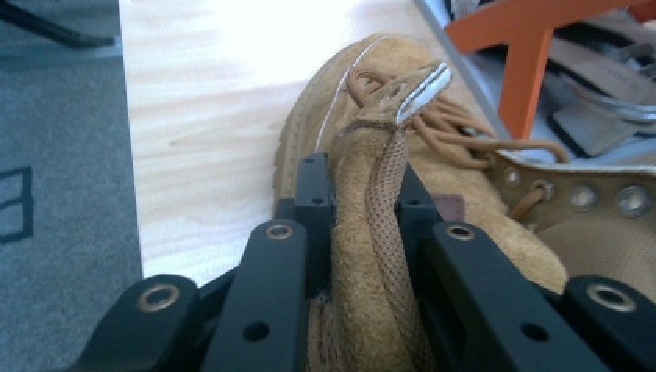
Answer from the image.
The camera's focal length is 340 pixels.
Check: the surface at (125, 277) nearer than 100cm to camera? Yes
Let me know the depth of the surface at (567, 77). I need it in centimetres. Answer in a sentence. Along the camera's viewing axis, the surface at (567, 77) is 25.9cm out.
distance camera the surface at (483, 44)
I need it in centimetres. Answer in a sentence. The surface at (483, 44) is at a depth of 28.9cm.
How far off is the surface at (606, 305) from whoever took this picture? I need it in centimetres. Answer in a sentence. The distance between the lens and the surface at (606, 305) is 5.7cm.
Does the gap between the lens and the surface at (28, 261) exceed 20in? Yes
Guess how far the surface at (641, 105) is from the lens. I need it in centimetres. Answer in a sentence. The camera sees the surface at (641, 105) at a depth of 22.3cm.
